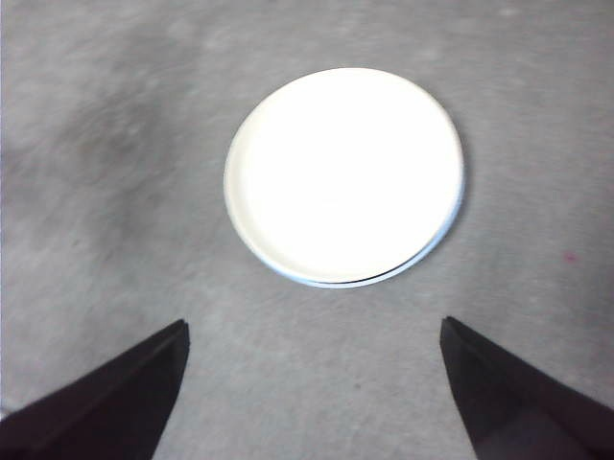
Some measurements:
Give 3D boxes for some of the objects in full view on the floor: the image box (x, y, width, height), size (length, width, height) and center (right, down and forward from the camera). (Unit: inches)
white plate: [224, 68, 239, 220]; [8.3, 8.1, 1.0]; [1.1, -2.0, 15.6] in

